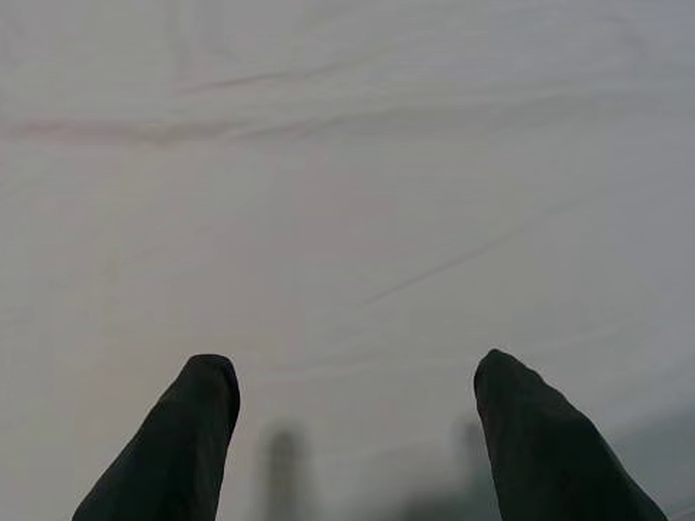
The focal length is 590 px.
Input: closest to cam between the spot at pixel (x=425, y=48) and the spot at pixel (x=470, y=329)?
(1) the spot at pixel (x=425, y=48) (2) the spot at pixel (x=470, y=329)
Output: 2
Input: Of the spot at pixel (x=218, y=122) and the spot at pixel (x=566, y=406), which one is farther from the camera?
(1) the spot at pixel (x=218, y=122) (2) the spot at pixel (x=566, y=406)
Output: 1
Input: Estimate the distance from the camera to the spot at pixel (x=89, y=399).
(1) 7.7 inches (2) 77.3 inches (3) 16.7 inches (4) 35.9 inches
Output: 1
